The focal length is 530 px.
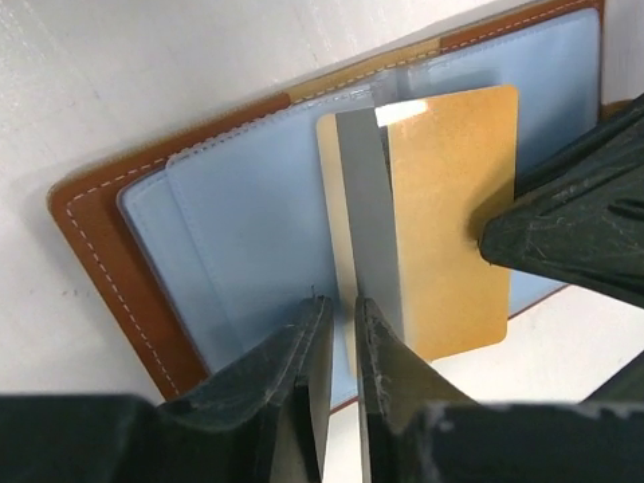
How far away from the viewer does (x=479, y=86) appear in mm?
142

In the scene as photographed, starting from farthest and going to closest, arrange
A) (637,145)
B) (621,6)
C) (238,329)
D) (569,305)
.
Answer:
(569,305) > (621,6) > (238,329) > (637,145)

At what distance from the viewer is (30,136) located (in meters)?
0.110

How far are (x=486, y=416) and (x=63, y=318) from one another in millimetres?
119

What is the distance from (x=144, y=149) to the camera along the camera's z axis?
11.8 centimetres

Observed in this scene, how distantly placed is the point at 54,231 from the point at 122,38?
1.74 inches

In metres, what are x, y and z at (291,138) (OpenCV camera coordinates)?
(-0.007, -0.025, 0.127)

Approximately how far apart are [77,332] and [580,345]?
20.1 centimetres

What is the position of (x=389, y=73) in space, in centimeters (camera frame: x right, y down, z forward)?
(1.7, -4.3, 13.2)

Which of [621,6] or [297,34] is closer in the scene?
[297,34]

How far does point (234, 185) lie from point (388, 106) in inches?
1.67

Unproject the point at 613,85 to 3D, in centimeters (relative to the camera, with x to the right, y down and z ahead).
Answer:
(10.0, -5.4, 17.3)

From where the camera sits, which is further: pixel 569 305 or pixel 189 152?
pixel 569 305

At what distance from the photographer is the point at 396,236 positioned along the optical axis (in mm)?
146

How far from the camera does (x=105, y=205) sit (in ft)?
0.384

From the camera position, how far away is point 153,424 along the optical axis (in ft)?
0.125

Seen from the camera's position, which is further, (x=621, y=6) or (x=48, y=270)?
(x=621, y=6)

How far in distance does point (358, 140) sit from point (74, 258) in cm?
7.2

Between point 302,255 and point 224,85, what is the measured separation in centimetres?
4.6

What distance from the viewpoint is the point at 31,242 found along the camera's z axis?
11.8 cm

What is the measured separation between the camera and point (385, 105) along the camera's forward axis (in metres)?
0.131

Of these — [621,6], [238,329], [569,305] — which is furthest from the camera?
[569,305]

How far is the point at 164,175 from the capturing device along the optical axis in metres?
0.118
